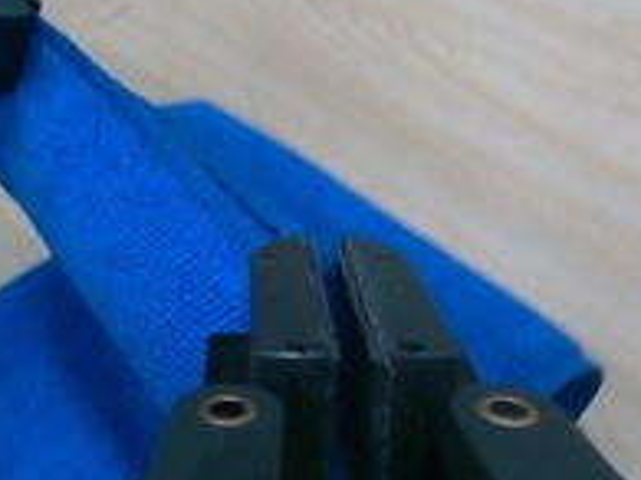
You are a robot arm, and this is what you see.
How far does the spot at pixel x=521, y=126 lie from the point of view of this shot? 26.0 centimetres
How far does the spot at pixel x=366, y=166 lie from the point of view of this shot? 25.5 centimetres
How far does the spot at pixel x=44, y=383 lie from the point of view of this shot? 20.5 centimetres
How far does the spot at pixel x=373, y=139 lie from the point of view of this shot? 26.3 centimetres
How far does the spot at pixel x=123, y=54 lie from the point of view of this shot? 31.8 centimetres
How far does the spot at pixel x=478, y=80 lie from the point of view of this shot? 27.8 centimetres
